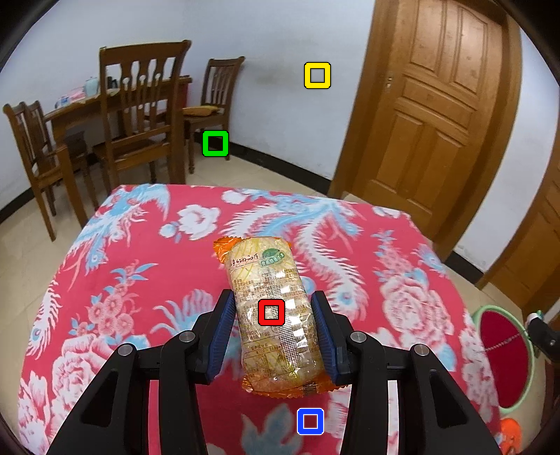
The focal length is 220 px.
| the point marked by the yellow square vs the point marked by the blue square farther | point marked by the yellow square |
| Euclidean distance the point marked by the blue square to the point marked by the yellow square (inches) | 62 |
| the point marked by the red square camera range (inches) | 4 |
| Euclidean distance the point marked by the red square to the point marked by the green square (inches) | 83 |
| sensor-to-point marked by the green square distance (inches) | 74 |
